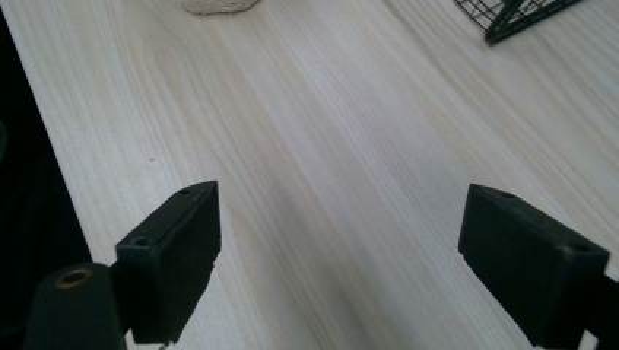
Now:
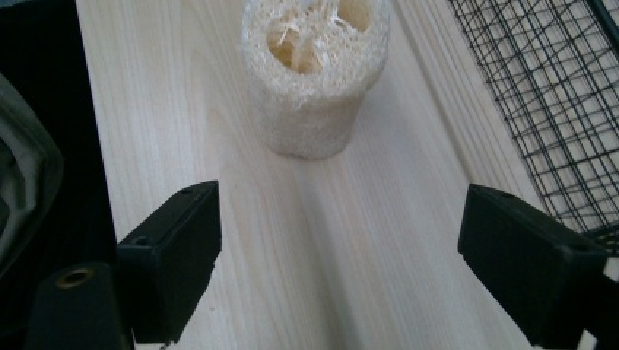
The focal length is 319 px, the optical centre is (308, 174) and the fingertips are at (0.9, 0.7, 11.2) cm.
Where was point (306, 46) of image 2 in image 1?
out of view
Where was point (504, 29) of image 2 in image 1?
out of view
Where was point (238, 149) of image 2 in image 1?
[157, 18]
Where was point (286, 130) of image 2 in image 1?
out of view
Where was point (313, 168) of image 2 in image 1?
[235, 23]
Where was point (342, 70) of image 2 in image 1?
out of view
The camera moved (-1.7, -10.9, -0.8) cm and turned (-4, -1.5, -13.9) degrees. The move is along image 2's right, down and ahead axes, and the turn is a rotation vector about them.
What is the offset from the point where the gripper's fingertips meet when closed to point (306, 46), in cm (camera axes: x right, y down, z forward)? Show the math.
In image 1: out of view, so can't triangulate
Depth by eye: about 12.3 cm
Right of the camera = (x - centre x) * depth / focal length = (306 - 308) * 12.3 / 319 = -0.1 cm
Down from the camera = (y - centre y) * depth / focal length = (46 - 174) * 12.3 / 319 = -4.9 cm
Offset = (right, down, depth) - fingertips = (-0.1, -4.9, 12.3) - (0.9, 0.7, 11.2) = (-1.0, -5.6, 1.1) cm
Between the fingers? no
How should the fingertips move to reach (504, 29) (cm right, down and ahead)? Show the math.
In image 1: out of view, so can't triangulate
Depth by eye: about 21.4 cm
Right of the camera: about 13.3 cm
Down from the camera: about -9.9 cm
Offset = (right, down, depth) - fingertips = (13.3, -9.9, 21.4) - (0.9, 0.7, 11.2) = (12.4, -10.6, 10.2) cm
Between the fingers? no
